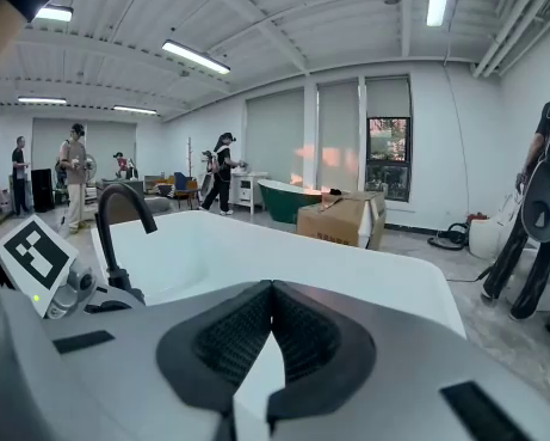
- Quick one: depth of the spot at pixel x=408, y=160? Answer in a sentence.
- From the lens, the spot at pixel x=408, y=160 is about 2.42 m away.
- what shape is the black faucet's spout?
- A curved hook, like an upside-down U
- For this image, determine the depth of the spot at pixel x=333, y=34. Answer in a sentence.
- From where the picture was taken, the spot at pixel x=333, y=34 is about 1.67 m away.
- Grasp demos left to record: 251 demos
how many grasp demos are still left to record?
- 251 demos
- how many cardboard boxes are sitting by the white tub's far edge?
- There is one cardboard box there.
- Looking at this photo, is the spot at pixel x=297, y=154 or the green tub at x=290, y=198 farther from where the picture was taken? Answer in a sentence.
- Between the spot at pixel x=297, y=154 and the green tub at x=290, y=198, the more distant from the lens is the spot at pixel x=297, y=154.
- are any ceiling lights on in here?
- Yes, several are on.
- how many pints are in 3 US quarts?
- There are 6 US pints in 3 US quarts.
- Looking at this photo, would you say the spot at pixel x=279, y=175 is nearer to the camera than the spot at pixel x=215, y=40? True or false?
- False
